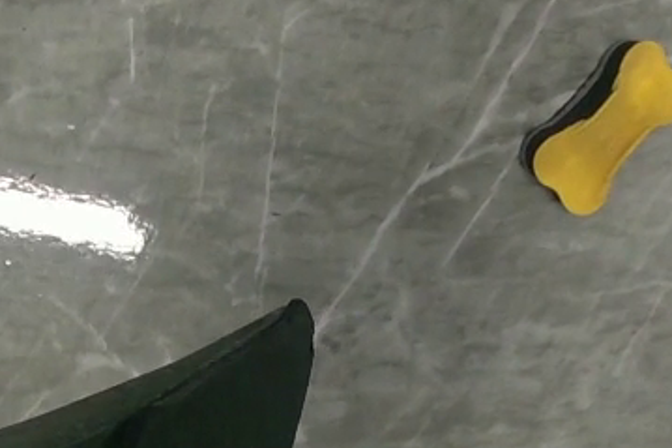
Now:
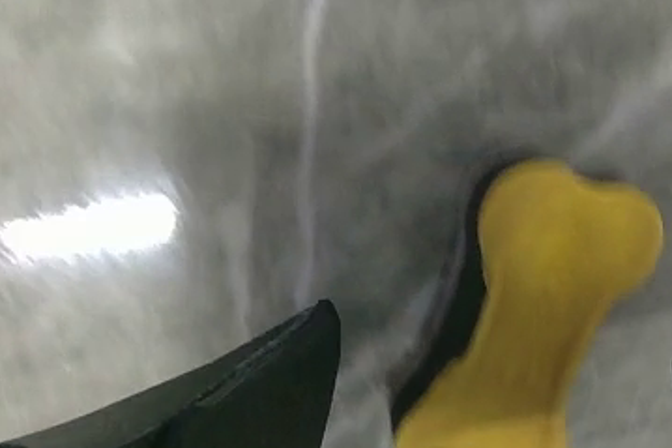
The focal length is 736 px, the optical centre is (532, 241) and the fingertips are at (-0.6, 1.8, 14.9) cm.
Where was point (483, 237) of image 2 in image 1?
[623, 63]
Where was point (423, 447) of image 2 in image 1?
[549, 155]
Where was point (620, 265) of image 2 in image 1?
[668, 109]
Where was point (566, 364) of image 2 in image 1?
[626, 148]
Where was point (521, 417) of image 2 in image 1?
[597, 164]
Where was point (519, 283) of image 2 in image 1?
[627, 95]
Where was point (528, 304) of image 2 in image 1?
[626, 108]
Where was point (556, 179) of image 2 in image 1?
[660, 54]
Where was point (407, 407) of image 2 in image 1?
[546, 137]
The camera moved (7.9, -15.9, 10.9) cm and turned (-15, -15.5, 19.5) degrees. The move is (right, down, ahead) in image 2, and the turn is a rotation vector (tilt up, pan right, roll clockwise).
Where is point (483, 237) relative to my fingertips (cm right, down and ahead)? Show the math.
In image 1: (623, 63)
Lens distortion: small
With the camera's turn undone = (623, 63) rotated by (15, 15.5, -19.5) degrees = (742, -240)
Shift in y = -240 - 237 = -477 px
Pixels from centre = -240 - 241 = -481 px
Depth = (focal length * move down - pixels from centre * move ahead) / shift = (736 * (-15.9) - (-481) * 10.9) / (-477) = (-11702.4 - (-5242.9)) / (-477) = -6459.5 / (-477) = 13.5 cm
Right of the camera = (x - centre x) * depth / focal length = (483 - 532) * 13.5 / 736 = -0.9 cm
Down from the camera = (y - centre y) * depth / focal length = (237 - 241) * 13.5 / 736 = -0.1 cm
From the fingertips = (right, down, depth) - fingertips = (-0.9, -0.1, 13.5) - (-0.6, 1.8, 14.9) = (-0.3, -1.9, -1.4) cm
Is that point where the fingertips would close? no
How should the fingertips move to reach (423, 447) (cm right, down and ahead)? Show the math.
In image 1: (549, 155)
Lens distortion: small
With the camera's turn undone = (549, 155) rotated by (15, 15.5, -19.5) degrees = (691, -93)
Shift in y = -93 - 447 = -540 px
Pixels from centre = -93 - 241 = -334 px
Depth = (focal length * move down - pixels from centre * move ahead) / shift = (736 * (-15.9) - (-334) * 10.9) / (-540) = (-11702.4 - (-3640.6)) / (-540) = -8061.8 / (-540) = 14.9 cm
Right of the camera = (x - centre x) * depth / focal length = (423 - 532) * 14.9 / 736 = -2.2 cm
Down from the camera = (y - centre y) * depth / focal length = (447 - 241) * 14.9 / 736 = 4.2 cm
From the fingertips = (right, down, depth) - fingertips = (-2.2, 4.2, 14.9) - (-0.6, 1.8, 14.9) = (-1.6, 2.4, 0.0) cm
Is that point where the fingertips would close? maybe
